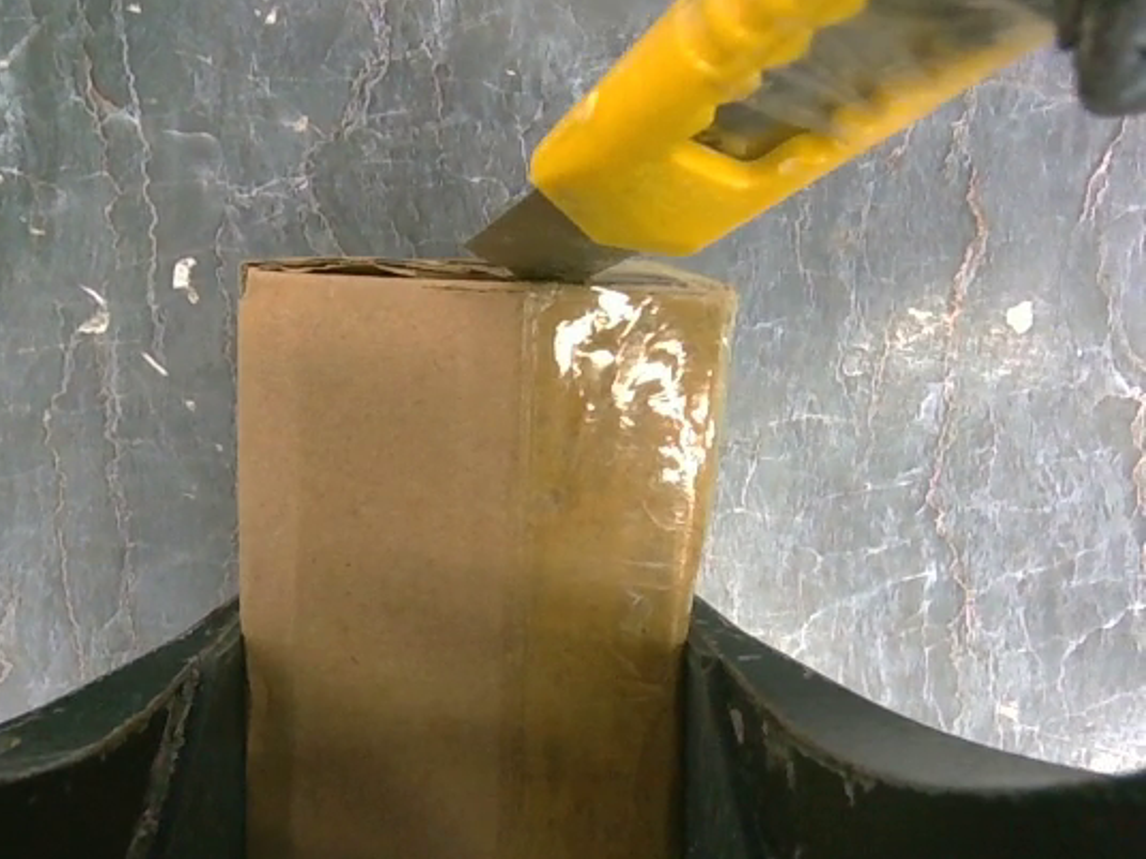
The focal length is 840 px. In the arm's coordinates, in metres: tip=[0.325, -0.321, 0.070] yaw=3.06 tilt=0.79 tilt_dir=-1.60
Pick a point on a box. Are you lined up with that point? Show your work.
Box: at (477, 447)
Spot straight below the gripper: (461, 590)
Gap right in the image ≈ 0.005 m
Gap up in the image ≈ 0.026 m
Image right, in the arm's axes = (cos(yaw), sin(yaw)) = (cos(3.06), sin(3.06)) = (-0.997, 0.082)
Image up, in the arm's axes = (-sin(yaw), cos(yaw)) = (-0.082, -0.997)
Move = gap right × image right + gap up × image up = 0.005 × (-0.997, 0.082) + 0.026 × (-0.082, -0.997) = (-0.007, -0.026) m
Target = tip + move = (0.325, -0.321) + (-0.007, -0.026) = (0.318, -0.347) m
Distance to move = √((-0.007)² + (-0.026)²) = 0.027 m
Lined up (within 0.02 m)? 0.027 ≥ 0.02, so no
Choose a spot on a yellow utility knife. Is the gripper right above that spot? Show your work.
Yellow utility knife: at (777, 71)
Spot straight below the gripper: (461, 590)
Gap right in the image ≈ 0.030 m
Gap up in the image ≈ 0.056 m
Image right, in the arm's axes = (cos(yaw), sin(yaw)) = (cos(3.06), sin(3.06)) = (-0.997, 0.082)
Image up, in the arm's axes = (-sin(yaw), cos(yaw)) = (-0.082, -0.997)
Move = gap right × image right + gap up × image up = 0.030 × (-0.997, 0.082) + 0.056 × (-0.082, -0.997) = (-0.035, -0.053) m
Target = tip + move = (0.325, -0.321) + (-0.035, -0.053) = (0.290, -0.374) m
Distance to move = √((-0.035)² + (-0.053)²) = 0.064 m
Lined up (within 0.02 m)? 0.064 ≥ 0.02, so no
